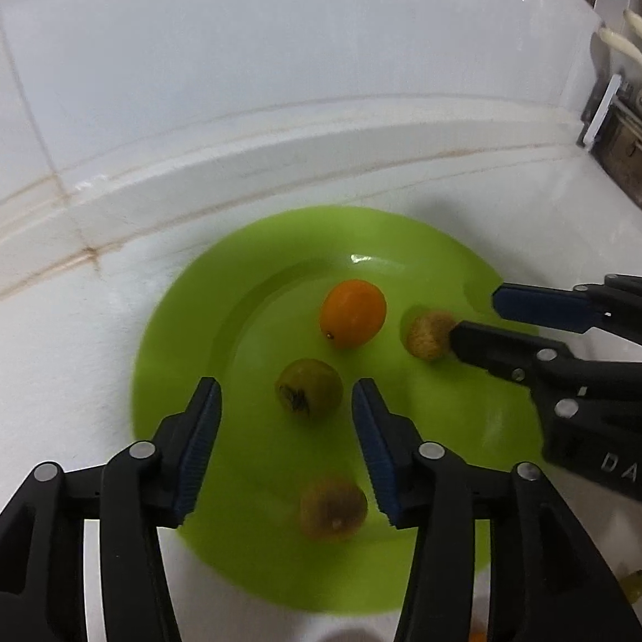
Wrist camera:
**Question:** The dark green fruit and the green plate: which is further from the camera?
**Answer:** the green plate

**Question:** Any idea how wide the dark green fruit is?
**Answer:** approximately 2.8 centimetres

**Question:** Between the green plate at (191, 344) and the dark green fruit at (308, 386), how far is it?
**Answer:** approximately 6.0 centimetres

